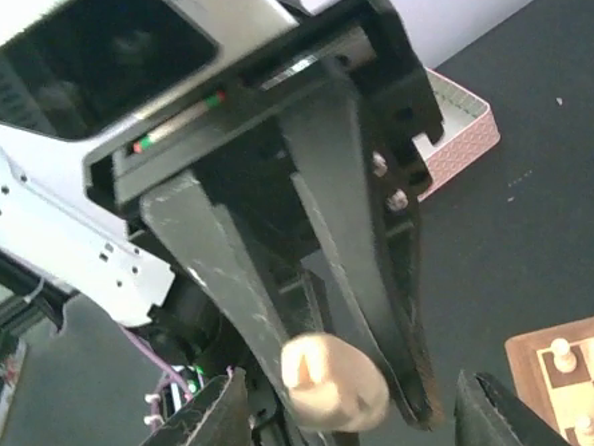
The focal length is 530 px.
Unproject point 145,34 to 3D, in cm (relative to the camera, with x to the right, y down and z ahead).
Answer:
(-2.8, -3.5, 9.7)

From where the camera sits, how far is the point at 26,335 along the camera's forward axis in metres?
0.86

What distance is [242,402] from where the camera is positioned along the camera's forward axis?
9.1 cm

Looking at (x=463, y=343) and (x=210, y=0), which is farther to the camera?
(x=463, y=343)

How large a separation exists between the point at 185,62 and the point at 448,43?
0.80 m

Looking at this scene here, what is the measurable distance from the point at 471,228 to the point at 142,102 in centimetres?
49.5

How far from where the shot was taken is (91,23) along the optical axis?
0.291 ft

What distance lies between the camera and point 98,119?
4.45 inches

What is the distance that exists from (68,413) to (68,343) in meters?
0.12

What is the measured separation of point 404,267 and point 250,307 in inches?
1.92

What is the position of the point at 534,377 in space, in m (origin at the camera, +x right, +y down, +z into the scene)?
(0.191, 0.124, 0.407)

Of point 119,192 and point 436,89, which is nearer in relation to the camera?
point 119,192

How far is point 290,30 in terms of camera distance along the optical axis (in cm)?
14.4

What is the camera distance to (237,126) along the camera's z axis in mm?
135

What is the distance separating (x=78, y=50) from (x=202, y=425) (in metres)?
0.07

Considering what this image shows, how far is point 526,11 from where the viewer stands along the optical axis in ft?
2.44

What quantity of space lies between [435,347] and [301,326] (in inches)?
15.57

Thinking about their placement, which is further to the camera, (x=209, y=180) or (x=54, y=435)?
(x=54, y=435)

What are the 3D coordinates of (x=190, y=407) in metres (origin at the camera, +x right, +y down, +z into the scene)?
(-0.015, 0.027, 0.077)

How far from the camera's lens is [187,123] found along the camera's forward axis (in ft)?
0.47

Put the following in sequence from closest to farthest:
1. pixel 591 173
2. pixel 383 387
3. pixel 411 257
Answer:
pixel 383 387 < pixel 411 257 < pixel 591 173

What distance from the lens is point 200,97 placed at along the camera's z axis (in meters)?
0.15

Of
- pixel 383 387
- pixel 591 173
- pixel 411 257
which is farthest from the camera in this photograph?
pixel 591 173
